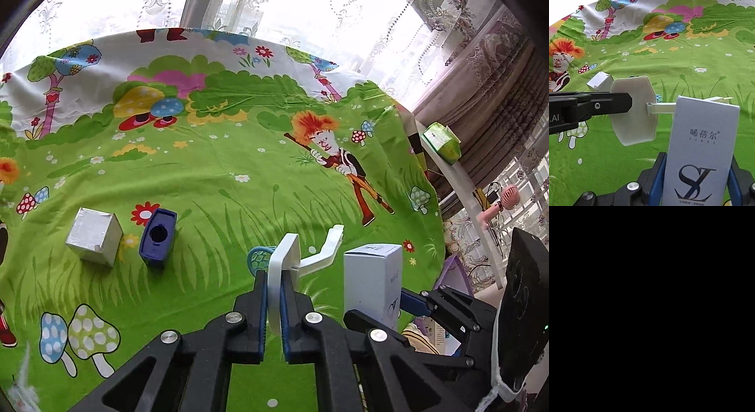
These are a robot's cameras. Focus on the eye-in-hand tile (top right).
[INFO] the tall white cardboard box located at (699, 159) distance from viewpoint: 0.090 m
[INFO] the spot at pixel (724, 123) observed depth: 0.089 m
[INFO] depth offset the spot at pixel (658, 78) relative to the spot at pixel (619, 166): 0.088 m
